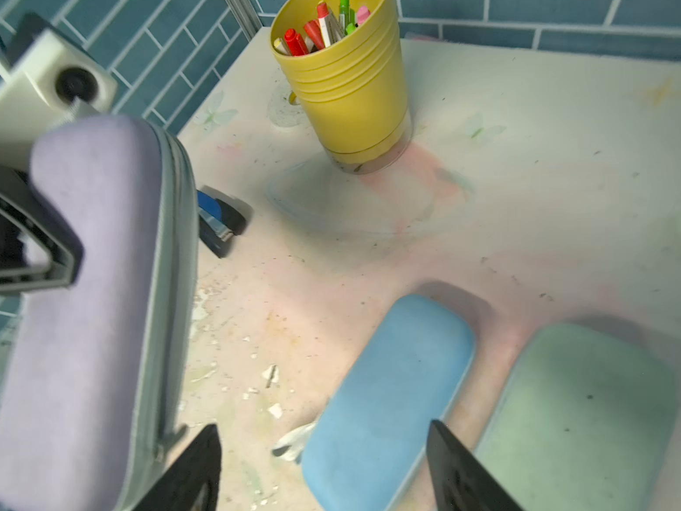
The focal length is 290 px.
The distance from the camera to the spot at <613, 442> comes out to 18.7 cm.
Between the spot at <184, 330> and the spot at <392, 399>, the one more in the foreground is the spot at <184, 330>.
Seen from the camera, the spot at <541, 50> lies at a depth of 39.9 cm.
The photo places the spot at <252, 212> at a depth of 42.9 cm.
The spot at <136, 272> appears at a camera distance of 12.2 cm.
